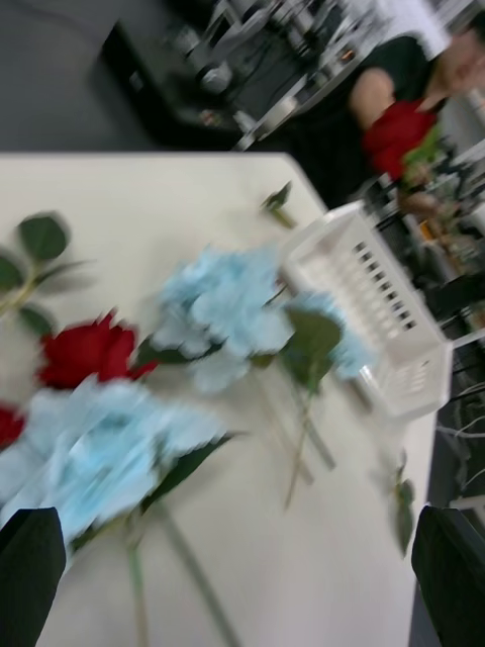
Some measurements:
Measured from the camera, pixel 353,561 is 48.7 centimeters away.
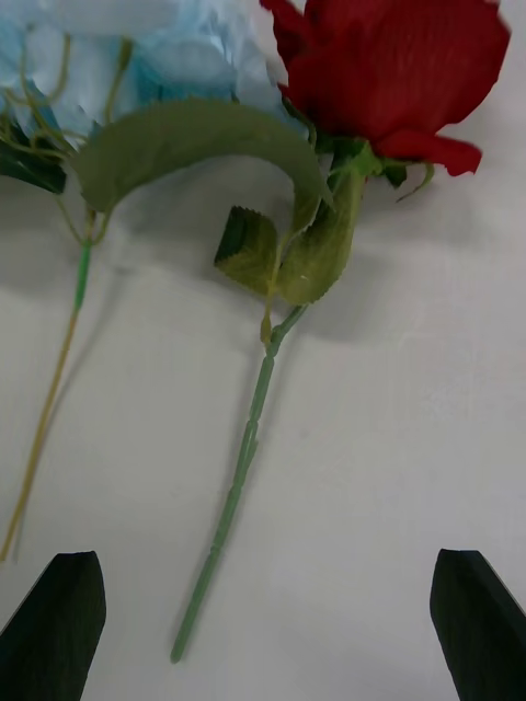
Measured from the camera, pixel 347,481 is 19.4 centimeters away.
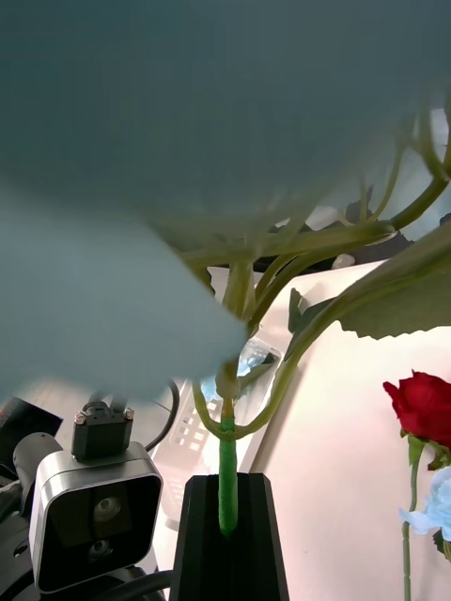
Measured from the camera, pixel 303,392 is 62.8 centimeters away.
